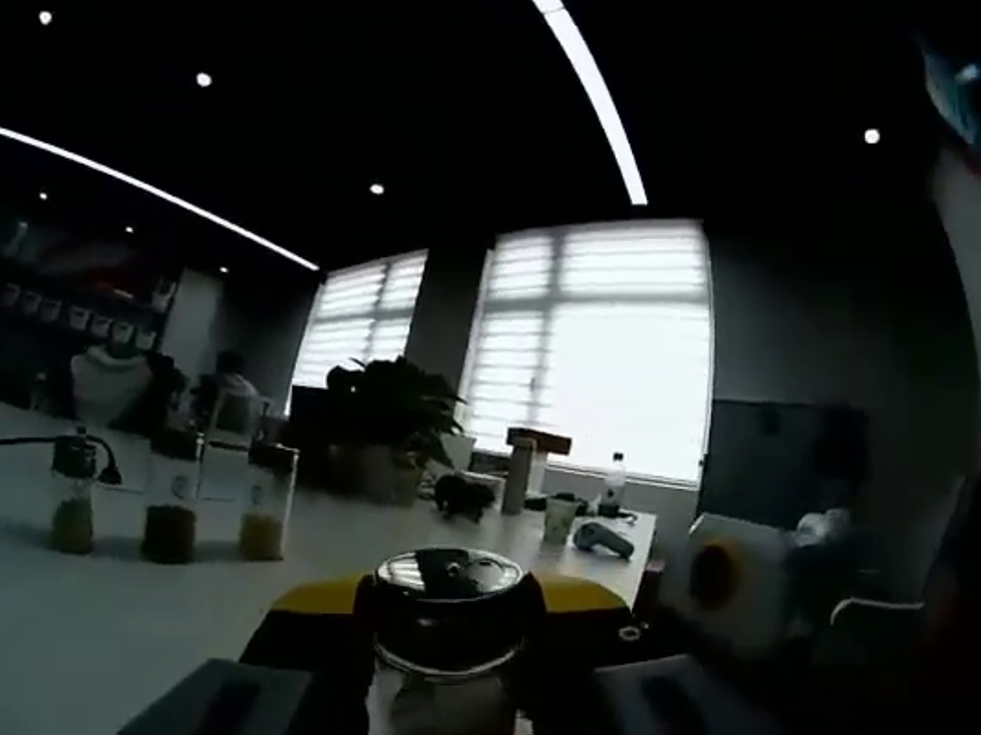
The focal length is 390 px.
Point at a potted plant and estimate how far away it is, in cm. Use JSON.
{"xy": [395, 408], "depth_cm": 93.9}
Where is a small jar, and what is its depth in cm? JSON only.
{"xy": [175, 449], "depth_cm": 26.8}
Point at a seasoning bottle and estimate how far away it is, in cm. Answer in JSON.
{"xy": [269, 462], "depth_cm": 35.7}
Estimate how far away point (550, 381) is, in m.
2.48
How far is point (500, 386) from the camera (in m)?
2.69
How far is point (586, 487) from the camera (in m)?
2.13
